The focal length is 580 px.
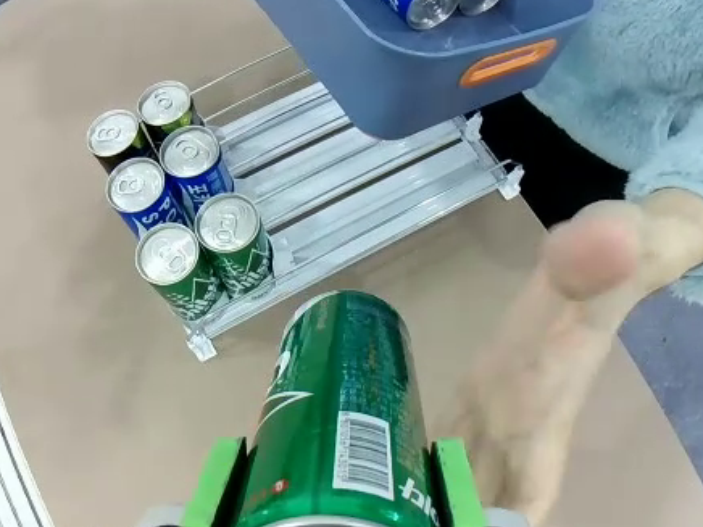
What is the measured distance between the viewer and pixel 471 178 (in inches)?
24.30

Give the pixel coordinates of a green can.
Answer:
[337, 423]

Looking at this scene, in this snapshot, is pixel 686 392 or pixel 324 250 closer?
pixel 324 250

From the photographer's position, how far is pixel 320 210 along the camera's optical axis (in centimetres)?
60.3

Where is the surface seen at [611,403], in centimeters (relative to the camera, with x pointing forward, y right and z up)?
(53.5, 26.5, -13.7)

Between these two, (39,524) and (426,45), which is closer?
(426,45)

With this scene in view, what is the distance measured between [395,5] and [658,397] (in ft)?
4.716

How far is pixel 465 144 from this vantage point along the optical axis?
0.634 metres

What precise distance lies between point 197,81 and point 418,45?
0.366m

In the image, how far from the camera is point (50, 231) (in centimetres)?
59.8

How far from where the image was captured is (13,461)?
2.061ft

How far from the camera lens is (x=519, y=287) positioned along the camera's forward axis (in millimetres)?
577

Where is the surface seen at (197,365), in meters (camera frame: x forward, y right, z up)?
(0.546, -0.150, -0.098)

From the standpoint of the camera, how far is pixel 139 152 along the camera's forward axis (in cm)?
50.7

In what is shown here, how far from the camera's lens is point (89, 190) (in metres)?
0.615

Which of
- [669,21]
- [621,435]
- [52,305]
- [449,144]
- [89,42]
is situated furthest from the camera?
[89,42]

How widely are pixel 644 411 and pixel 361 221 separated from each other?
35.5cm

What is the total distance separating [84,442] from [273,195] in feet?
1.053
